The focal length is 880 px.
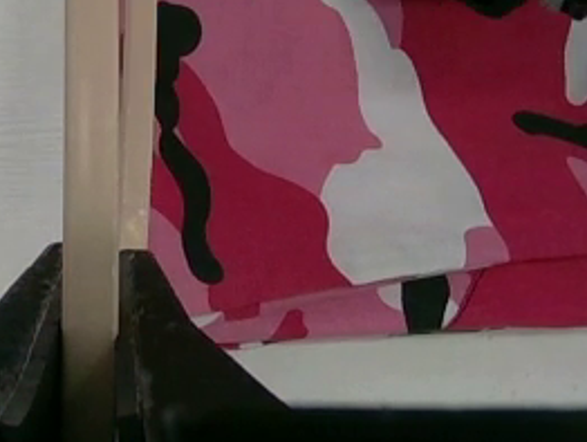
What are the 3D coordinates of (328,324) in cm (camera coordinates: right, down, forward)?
(1.2, 4.1, 36.0)

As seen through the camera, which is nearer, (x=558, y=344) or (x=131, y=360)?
(x=131, y=360)

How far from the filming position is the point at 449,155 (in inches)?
14.95

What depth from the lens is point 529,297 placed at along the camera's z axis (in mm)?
382

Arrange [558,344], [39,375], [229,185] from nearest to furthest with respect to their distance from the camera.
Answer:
1. [39,375]
2. [229,185]
3. [558,344]

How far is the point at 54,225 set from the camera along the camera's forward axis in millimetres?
336

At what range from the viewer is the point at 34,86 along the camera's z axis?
0.336m

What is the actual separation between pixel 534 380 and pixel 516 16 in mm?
160

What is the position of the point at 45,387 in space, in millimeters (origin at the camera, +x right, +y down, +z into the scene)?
(-27, 18, 93)

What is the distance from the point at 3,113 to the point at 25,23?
1.49 inches

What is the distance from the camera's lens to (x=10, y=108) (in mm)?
331

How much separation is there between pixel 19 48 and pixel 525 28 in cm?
21.6

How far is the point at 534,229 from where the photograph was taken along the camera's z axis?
1.250ft

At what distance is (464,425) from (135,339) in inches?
2.74

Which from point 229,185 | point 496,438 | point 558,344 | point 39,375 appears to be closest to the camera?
point 496,438

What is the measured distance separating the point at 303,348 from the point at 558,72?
0.162 meters

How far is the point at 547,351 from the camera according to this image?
0.421 meters

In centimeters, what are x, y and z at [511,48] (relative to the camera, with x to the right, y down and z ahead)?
(9.1, -7.4, 39.1)

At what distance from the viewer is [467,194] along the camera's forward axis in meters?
0.379

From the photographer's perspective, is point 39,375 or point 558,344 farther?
point 558,344

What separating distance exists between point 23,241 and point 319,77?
0.446 feet

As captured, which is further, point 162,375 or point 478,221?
point 478,221

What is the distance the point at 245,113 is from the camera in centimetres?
34.7
